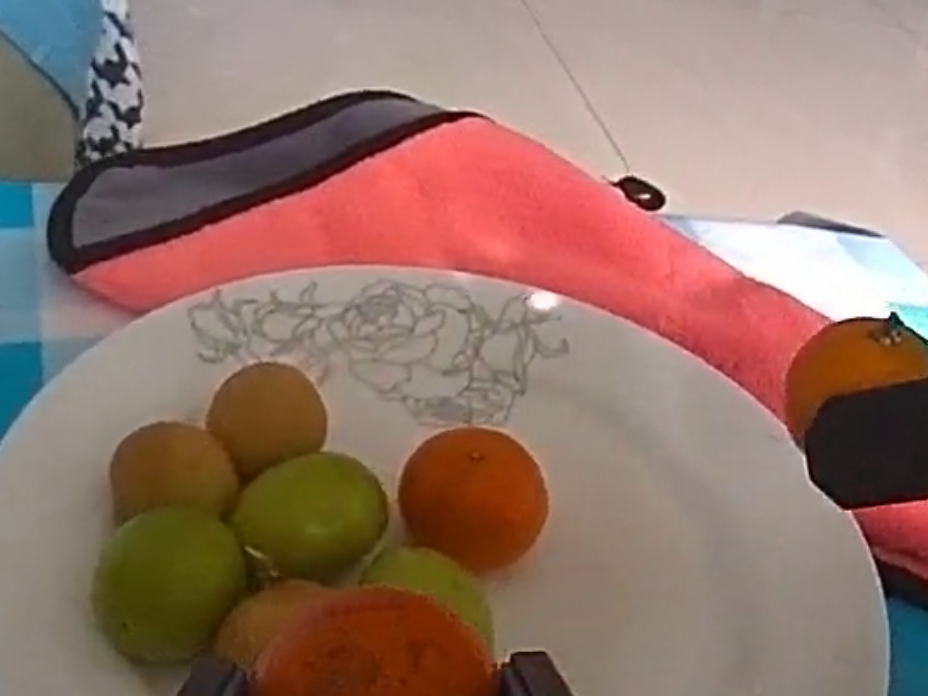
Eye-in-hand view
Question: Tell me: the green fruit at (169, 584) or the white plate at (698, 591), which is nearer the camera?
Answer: green fruit

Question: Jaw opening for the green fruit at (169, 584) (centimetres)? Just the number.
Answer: 2.7

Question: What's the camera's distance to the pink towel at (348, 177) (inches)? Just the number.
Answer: 15.0

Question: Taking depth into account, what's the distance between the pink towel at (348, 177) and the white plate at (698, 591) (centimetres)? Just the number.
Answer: 16.7

